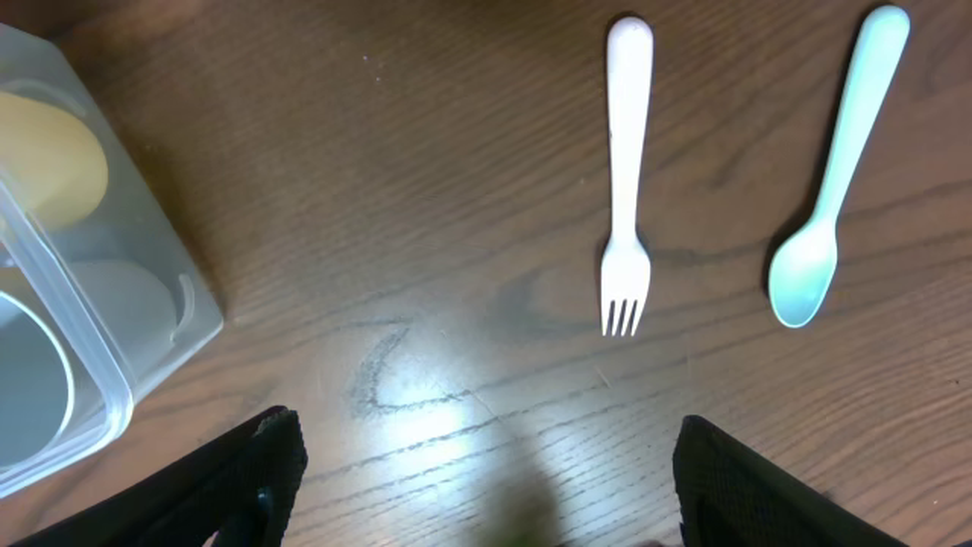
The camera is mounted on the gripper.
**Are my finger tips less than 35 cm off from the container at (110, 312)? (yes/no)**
yes

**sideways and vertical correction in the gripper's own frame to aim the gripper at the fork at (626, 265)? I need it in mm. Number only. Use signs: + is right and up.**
[73, -31]

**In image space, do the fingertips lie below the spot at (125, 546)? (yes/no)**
no

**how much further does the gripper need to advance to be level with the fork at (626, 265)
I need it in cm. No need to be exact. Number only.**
16

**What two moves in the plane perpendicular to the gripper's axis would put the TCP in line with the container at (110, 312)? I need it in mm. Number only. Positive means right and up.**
[-142, -20]

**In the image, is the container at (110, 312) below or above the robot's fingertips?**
above

